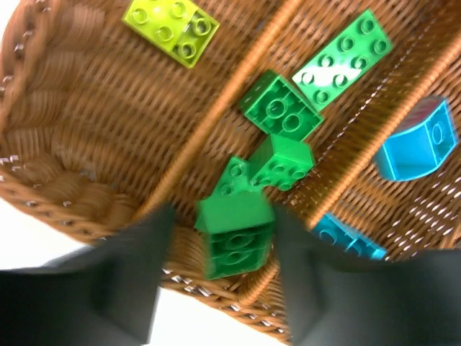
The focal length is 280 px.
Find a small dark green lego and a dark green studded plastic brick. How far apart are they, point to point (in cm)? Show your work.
Small dark green lego: at (272, 104), depth ≈ 18.7 cm
Dark green studded plastic brick: at (361, 46), depth ≈ 18.5 cm
Offset in the image plane ≈ 7.0 cm
Depth offset = 18.7 - 18.5 = 0.2 cm
Straight-line distance = √(offset in the image plane² + depth offset²) = √(7.0² + 0.2²) = 7.0 cm
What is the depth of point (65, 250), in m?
0.235
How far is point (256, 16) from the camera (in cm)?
18.5
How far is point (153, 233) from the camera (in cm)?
13.1
